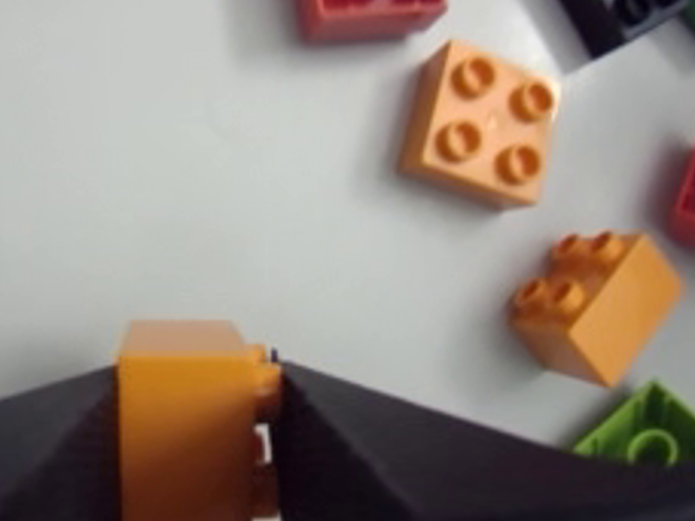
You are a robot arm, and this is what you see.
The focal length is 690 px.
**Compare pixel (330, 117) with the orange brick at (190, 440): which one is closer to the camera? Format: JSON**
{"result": "orange brick at (190, 440)"}

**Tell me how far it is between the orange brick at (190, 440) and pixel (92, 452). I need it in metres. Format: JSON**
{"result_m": 0.021}

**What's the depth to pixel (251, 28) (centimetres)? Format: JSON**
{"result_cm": 16.4}

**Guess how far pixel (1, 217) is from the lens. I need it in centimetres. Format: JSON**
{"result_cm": 15.0}

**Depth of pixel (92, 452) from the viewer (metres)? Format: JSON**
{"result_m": 0.076}

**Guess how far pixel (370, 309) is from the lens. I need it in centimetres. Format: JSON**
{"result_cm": 16.9}

